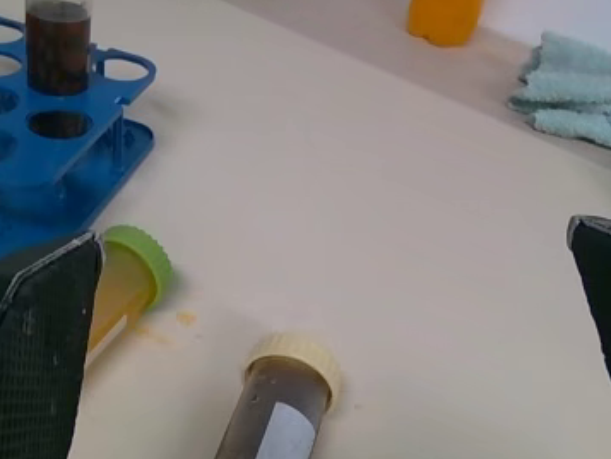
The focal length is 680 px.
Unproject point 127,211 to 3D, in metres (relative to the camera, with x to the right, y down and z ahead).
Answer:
(-0.084, -0.009, 0.317)

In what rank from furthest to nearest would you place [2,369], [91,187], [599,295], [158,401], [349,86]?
1. [349,86]
2. [91,187]
3. [158,401]
4. [599,295]
5. [2,369]

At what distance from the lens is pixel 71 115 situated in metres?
0.29

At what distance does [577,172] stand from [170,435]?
34.7 centimetres

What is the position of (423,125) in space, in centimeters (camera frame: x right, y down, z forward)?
(8.2, -7.2, 47.0)

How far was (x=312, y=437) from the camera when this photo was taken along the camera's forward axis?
0.22 metres

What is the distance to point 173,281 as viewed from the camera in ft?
0.94

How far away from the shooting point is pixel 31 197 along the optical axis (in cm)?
29.6

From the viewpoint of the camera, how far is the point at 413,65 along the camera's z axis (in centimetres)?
55.0

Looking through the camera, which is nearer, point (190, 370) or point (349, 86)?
point (190, 370)

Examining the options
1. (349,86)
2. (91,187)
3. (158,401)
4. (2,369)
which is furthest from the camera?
(349,86)

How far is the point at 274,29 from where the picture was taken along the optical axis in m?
0.55

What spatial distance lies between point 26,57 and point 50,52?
0.02 meters

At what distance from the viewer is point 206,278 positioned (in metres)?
0.29

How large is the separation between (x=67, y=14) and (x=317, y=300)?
0.535 feet

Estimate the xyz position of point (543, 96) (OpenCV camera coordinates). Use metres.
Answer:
(0.175, -0.098, 0.500)

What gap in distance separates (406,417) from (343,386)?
0.03 meters

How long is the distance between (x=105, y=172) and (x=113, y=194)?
13 mm

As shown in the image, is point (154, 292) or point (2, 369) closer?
point (2, 369)

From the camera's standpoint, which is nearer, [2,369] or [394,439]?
[2,369]

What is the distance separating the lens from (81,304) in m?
0.09

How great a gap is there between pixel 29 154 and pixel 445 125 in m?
0.30

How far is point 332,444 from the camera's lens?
0.24 meters
